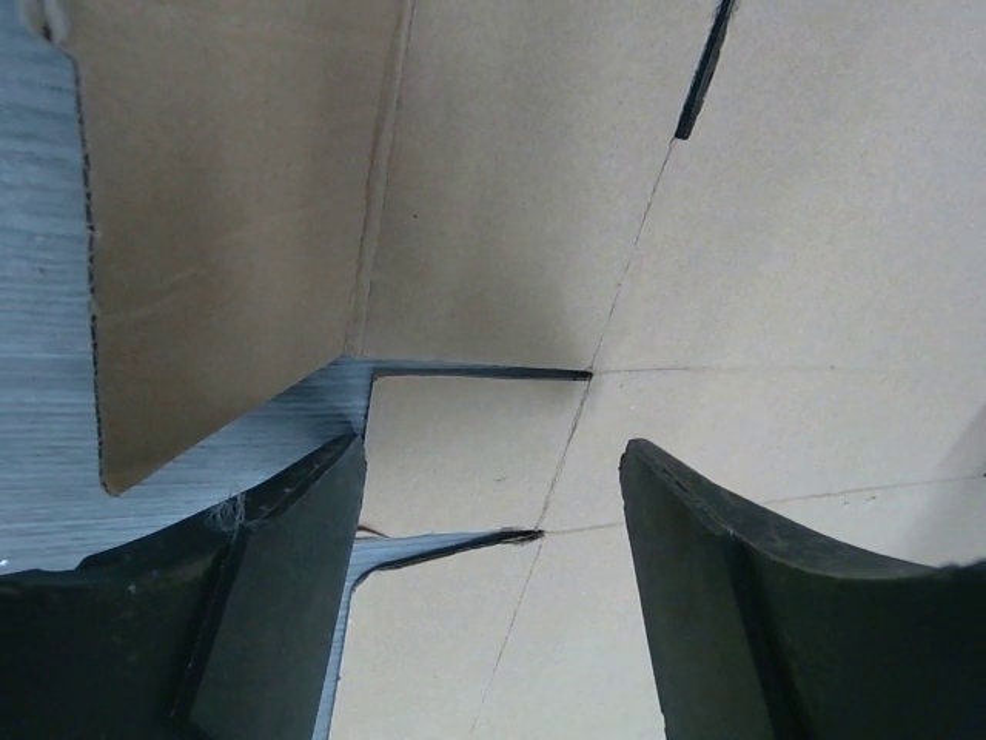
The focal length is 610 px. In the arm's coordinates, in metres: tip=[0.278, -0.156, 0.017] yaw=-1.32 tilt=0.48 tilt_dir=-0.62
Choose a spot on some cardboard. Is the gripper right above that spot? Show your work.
Cardboard: at (464, 450)
Where the gripper would land: (472, 420)
Offset right in the picture ≈ -0.002 m
Offset up in the picture ≈ -0.010 m
Picture right, in the arm's axes = (cos(yaw), sin(yaw)) = (cos(-1.32), sin(-1.32)) = (0.248, -0.969)
Picture up, in the arm's axes = (-sin(yaw), cos(yaw)) = (0.969, 0.248)
Move = offset right × picture right + offset up × picture up = -0.002 × (0.248, -0.969) + (-0.010) × (0.969, 0.248) = (-0.010, -0.001) m
Goal = tip + move = (0.278, -0.156) + (-0.010, -0.001) = (0.268, -0.157) m
Distance to move = √((-0.010)² + (-0.001)²) = 0.010 m
Lined up (within 0.02 m)? 0.010 < 0.02, so yes
